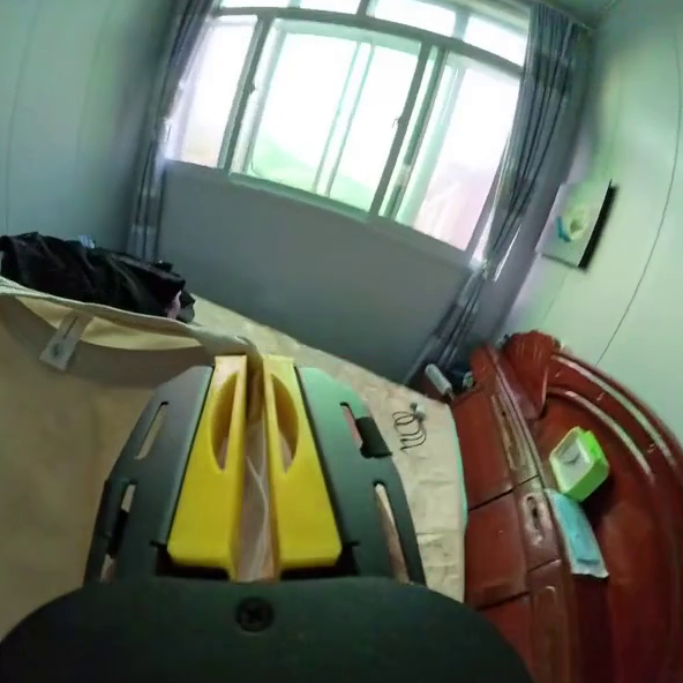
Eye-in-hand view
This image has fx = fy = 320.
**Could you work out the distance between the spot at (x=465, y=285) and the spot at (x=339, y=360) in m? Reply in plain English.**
approx 0.98 meters

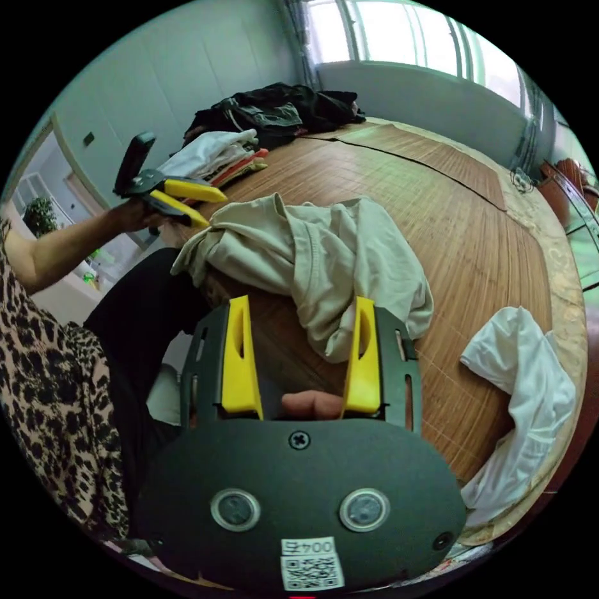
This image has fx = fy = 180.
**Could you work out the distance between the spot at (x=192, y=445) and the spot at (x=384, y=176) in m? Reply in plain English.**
approx 0.60 meters

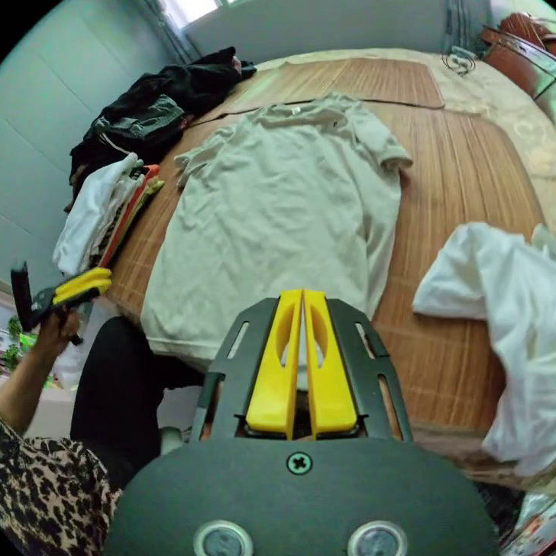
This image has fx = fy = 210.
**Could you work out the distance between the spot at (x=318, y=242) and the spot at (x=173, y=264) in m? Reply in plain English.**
approx 0.29 meters

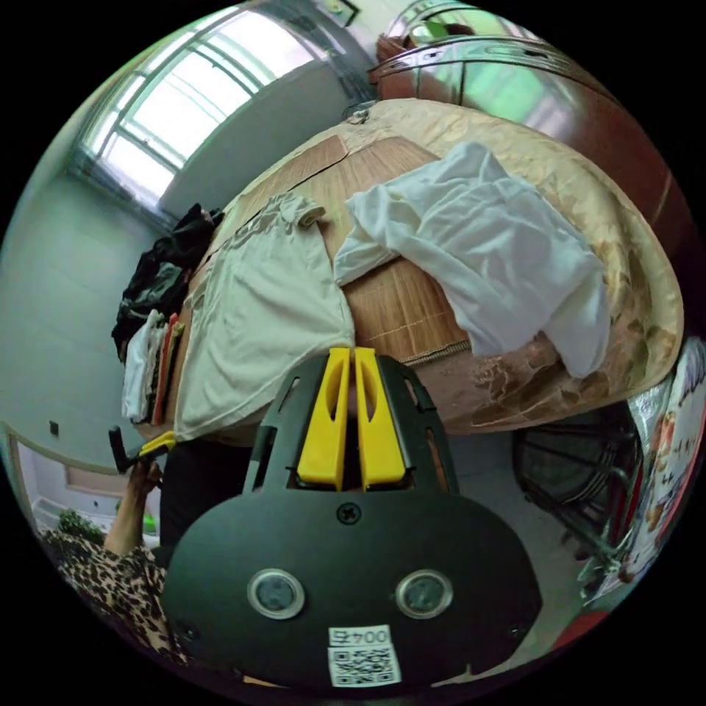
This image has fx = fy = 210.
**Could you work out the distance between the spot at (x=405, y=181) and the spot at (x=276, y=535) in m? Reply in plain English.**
approx 0.31 meters

